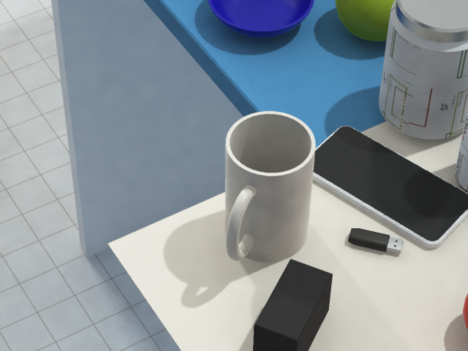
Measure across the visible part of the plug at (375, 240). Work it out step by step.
Real size ≈ 4.3 cm
Edges: (350, 235), (402, 246)
Size in the image = √((402 − 350)² + (246 − 235)²) = 53 px
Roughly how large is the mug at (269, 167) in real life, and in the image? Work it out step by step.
Real size ≈ 12.4 cm
Edges: (266, 262), (271, 111)
Size in the image = √((271 − 266)² + (262 − 111)²) = 151 px
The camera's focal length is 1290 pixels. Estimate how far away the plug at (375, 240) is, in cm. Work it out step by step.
Distance from the camera = focal length × real size ÷ size in the image = 1290 × 4.3 ÷ 53 = 104.7 cm
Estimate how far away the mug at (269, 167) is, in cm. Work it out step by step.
Distance from the camera = focal length × real size ÷ size in the image = 1290 × 12.4 ÷ 151 = 105.9 cm
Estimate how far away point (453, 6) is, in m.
1.069
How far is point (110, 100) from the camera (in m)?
1.703
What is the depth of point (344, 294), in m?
1.030
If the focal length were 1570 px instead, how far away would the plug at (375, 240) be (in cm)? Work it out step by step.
Distance from the camera = focal length × real size ÷ size in the image = 1570 × 4.3 ÷ 53 = 127.4 cm
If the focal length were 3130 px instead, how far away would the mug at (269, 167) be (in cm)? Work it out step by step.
Distance from the camera = focal length × real size ÷ size in the image = 3130 × 12.4 ÷ 151 = 257.0 cm
